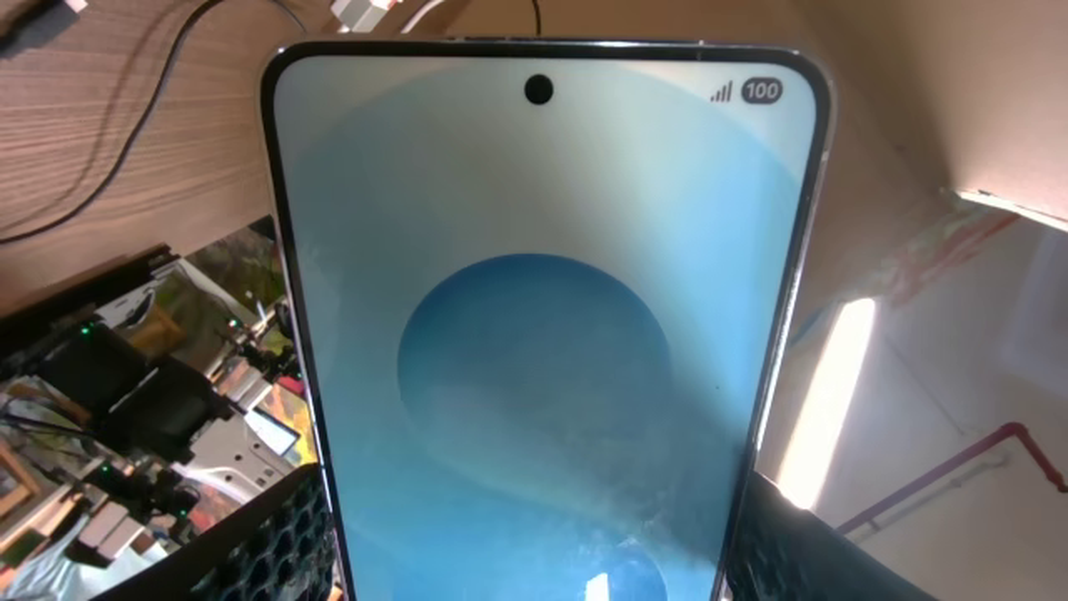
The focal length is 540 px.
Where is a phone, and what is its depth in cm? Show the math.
Location: (543, 192)
Edge pixels: (296, 320), (786, 320)
Apparent span = 786 − 296 = 490 px
Actual span ≈ 7.2 cm
Distance = focal length × actual span / apparent span = 540 × 7.2 / 490 = 7.9 cm
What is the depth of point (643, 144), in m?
0.07
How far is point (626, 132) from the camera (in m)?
0.07
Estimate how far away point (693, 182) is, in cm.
7.1
